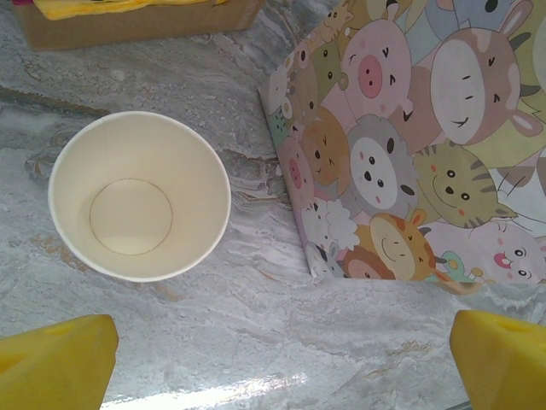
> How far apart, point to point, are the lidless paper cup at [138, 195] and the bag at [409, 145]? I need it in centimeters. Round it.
20
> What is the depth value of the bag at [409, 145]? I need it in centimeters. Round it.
20
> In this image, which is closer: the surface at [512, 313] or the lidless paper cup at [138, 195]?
lidless paper cup at [138, 195]
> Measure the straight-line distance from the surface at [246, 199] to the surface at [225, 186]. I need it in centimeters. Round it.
14
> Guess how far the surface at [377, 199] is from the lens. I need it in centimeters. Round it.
24
